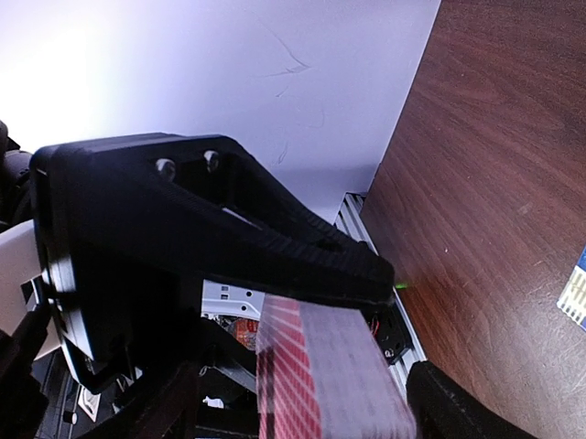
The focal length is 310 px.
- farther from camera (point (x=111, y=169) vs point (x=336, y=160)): point (x=336, y=160)
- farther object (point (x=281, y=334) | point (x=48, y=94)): point (x=48, y=94)
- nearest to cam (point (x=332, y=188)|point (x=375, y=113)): point (x=375, y=113)
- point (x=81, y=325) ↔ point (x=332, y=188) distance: 0.525 metres
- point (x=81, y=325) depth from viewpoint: 0.073 metres
